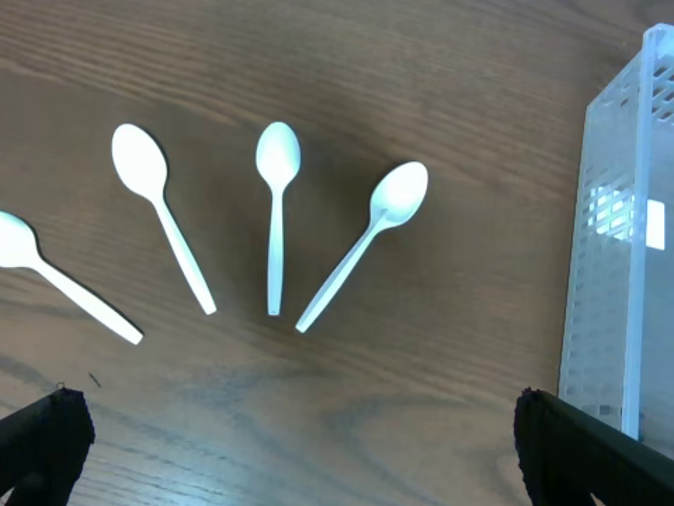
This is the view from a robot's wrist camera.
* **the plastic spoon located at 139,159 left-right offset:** 0.126 meters to the left
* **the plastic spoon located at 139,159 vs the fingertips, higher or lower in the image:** higher
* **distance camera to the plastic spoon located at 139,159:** 0.364 meters
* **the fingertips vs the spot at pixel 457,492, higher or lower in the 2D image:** higher
